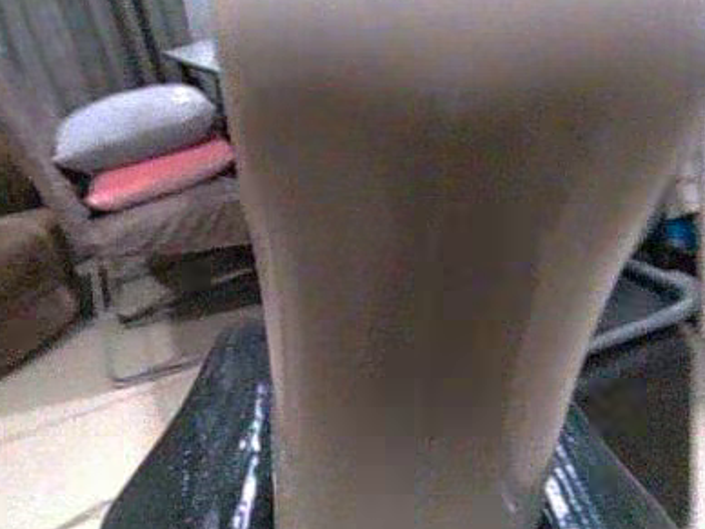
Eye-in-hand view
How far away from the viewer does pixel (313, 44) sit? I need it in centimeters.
Roughly 5.7 centimeters from the viewpoint.
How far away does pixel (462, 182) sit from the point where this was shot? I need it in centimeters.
About 5.8 centimeters from the camera.
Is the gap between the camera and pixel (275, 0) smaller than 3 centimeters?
no
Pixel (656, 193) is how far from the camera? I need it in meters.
Estimated at 0.068 meters.
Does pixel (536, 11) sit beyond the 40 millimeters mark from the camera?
yes
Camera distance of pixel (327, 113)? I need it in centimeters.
It's about 5.8 centimeters away.
